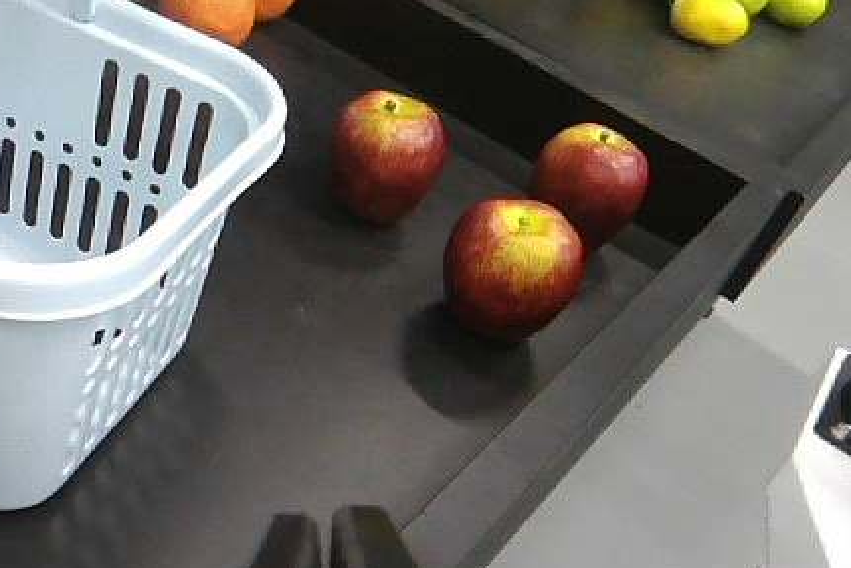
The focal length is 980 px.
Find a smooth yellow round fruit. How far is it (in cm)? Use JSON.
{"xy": [711, 18], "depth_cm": 103.1}
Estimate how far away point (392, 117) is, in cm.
60.4
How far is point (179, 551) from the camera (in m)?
0.42
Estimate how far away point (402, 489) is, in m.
0.49
